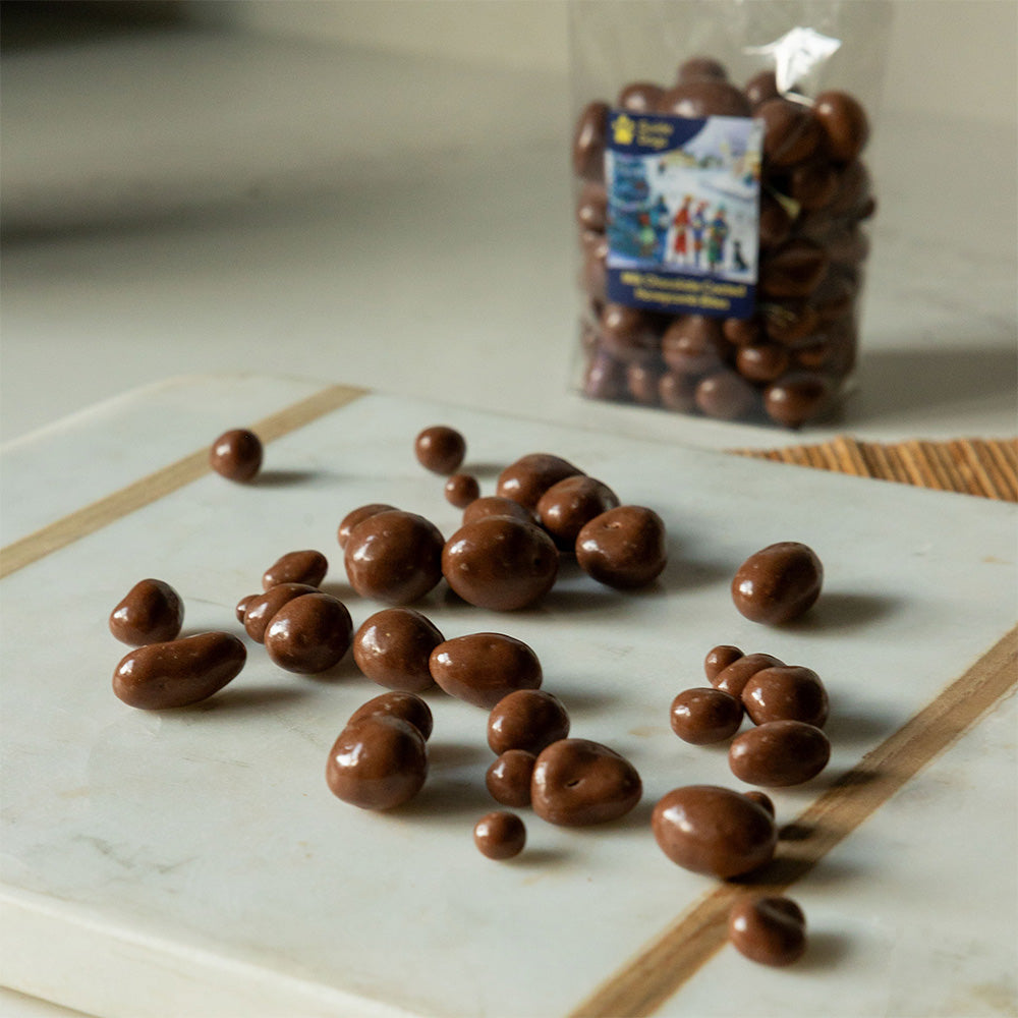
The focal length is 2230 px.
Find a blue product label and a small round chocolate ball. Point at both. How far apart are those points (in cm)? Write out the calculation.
Blue product label: pixel (684, 212), depth ≈ 69.7 cm
Small round chocolate ball: pixel (500, 563), depth ≈ 45.6 cm
Difference in the image plane ≈ 11.8 cm
Depth difference = 69.7 − 45.6 = 24.1 cm
Straight-line distance = √(difference in the image plane² + depth difference²) = √(11.8² + 24.1²) = 26.8 cm
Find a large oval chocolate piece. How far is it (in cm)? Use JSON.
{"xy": [178, 671], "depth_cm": 43.1}
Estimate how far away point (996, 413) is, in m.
0.773
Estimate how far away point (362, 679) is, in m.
0.445
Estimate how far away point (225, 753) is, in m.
0.423
